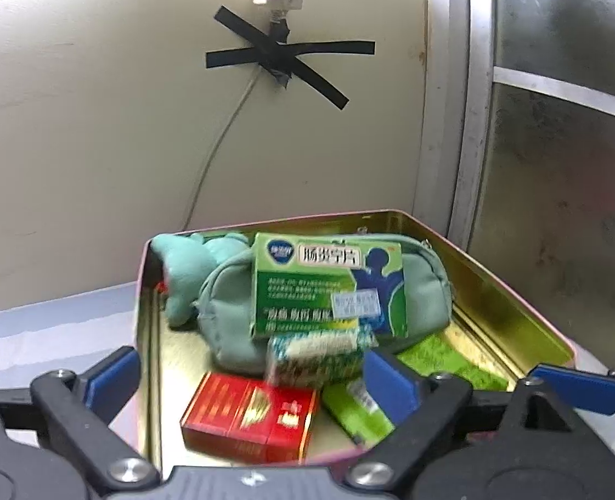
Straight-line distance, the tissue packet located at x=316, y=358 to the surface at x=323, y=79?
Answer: 35.4 centimeters
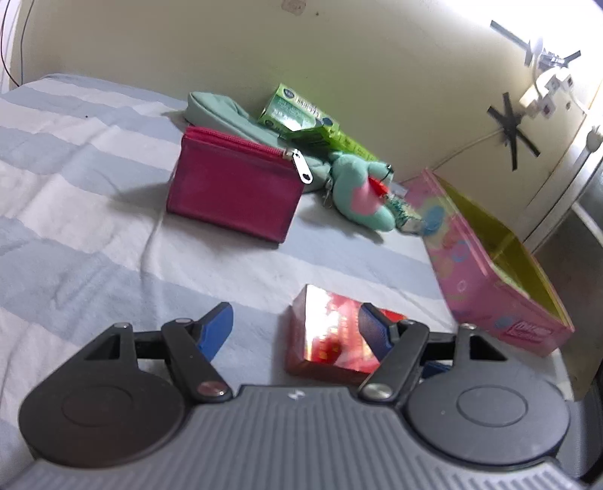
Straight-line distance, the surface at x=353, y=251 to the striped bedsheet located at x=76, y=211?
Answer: 24.2 centimeters
